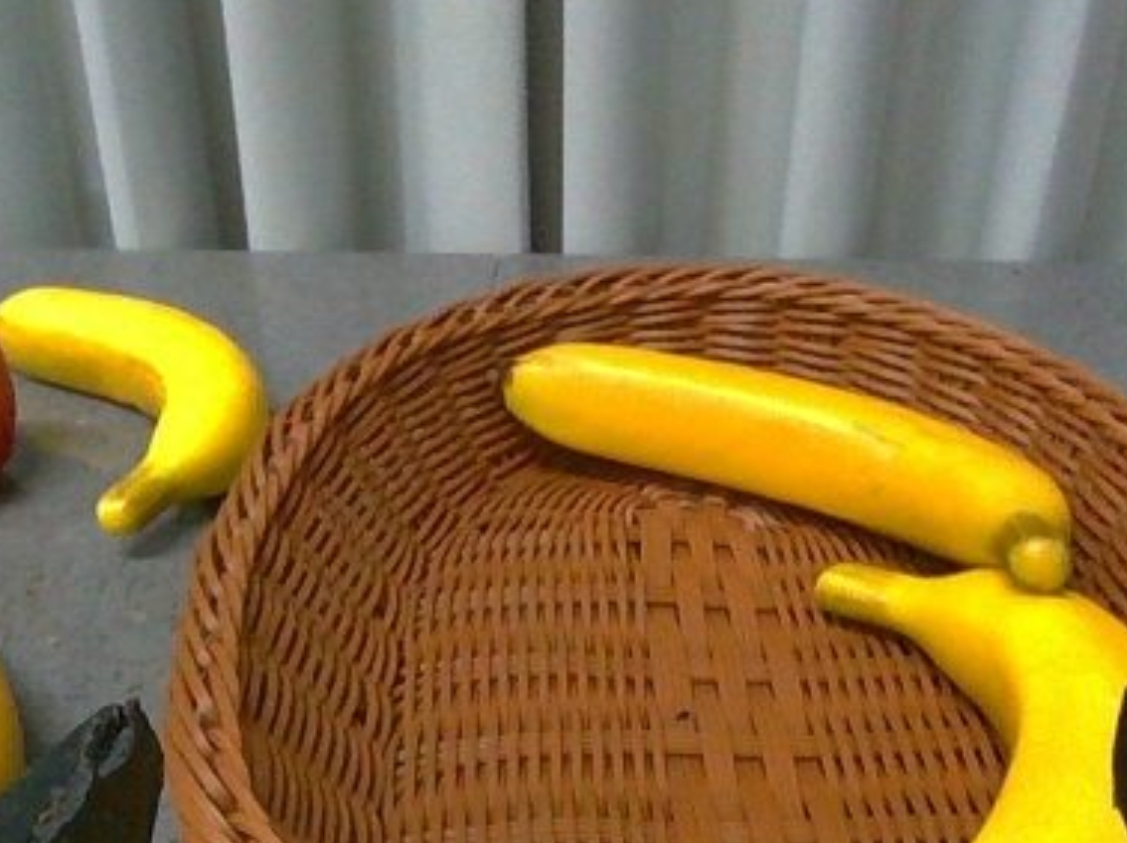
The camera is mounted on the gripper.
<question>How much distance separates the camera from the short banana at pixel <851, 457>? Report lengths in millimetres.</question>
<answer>366 mm</answer>
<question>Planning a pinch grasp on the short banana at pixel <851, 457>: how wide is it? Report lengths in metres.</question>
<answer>0.040 m</answer>
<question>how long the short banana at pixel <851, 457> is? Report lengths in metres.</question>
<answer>0.180 m</answer>
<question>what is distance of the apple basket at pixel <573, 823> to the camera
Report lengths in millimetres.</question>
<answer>285 mm</answer>
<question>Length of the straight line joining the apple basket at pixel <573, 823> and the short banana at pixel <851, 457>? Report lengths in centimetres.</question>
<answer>14.9 cm</answer>
